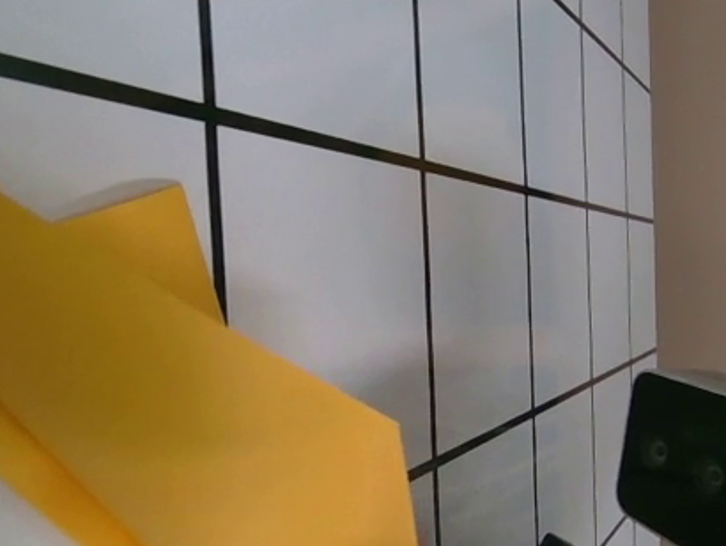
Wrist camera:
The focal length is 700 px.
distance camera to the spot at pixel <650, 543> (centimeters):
53
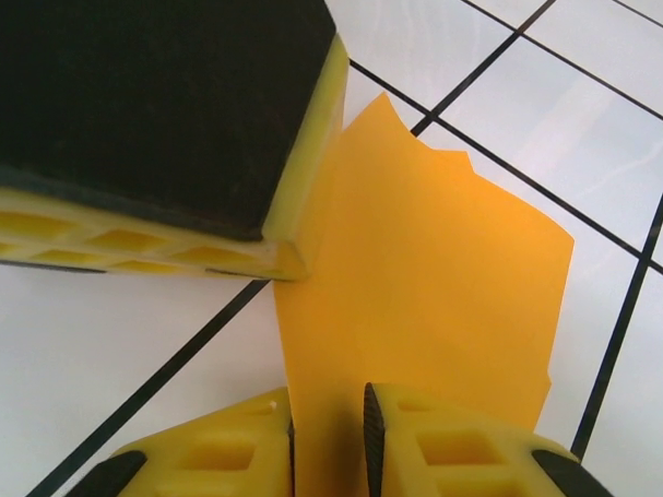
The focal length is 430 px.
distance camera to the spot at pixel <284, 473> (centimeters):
6
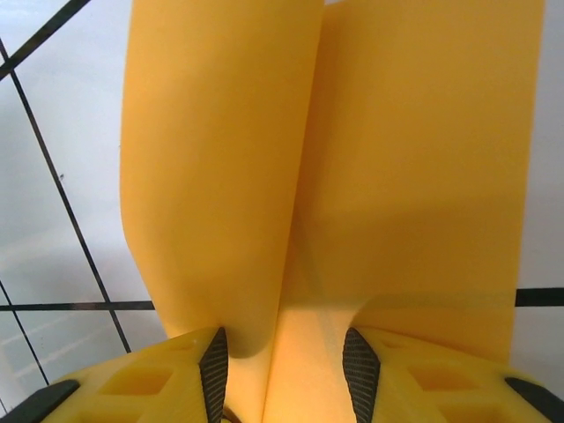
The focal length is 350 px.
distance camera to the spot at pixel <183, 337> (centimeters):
8
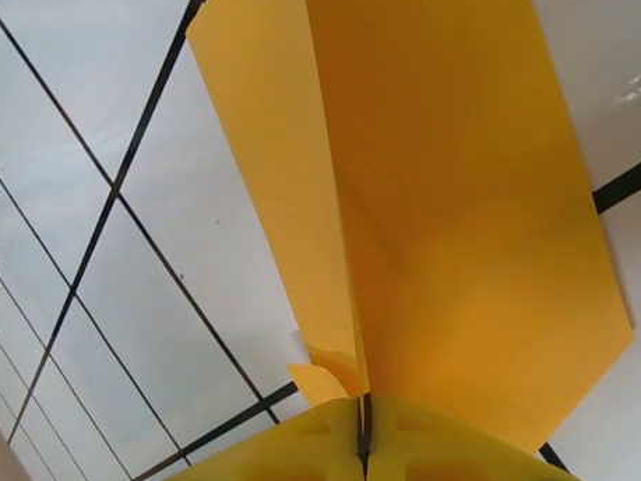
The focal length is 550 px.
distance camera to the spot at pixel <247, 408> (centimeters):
22
